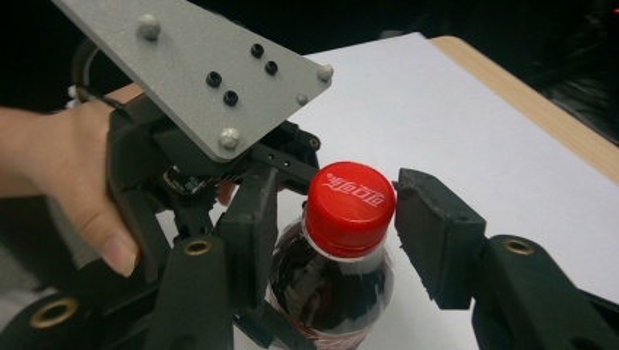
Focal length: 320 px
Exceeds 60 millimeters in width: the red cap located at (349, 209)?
no
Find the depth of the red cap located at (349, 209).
10.9 centimeters
